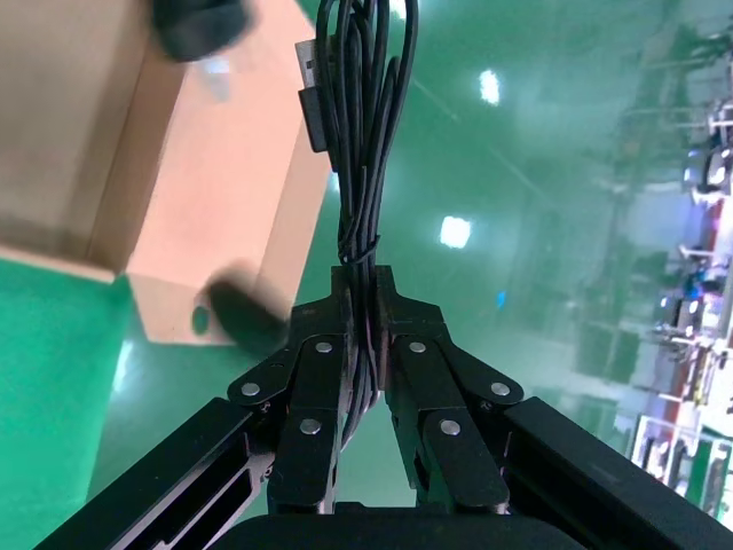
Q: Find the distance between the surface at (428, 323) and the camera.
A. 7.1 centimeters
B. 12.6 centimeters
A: B. 12.6 centimeters
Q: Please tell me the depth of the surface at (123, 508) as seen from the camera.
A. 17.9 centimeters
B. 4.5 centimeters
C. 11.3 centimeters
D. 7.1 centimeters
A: D. 7.1 centimeters
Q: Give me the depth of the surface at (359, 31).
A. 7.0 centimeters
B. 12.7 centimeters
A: B. 12.7 centimeters
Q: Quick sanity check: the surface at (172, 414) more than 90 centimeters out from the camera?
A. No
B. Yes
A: A. No
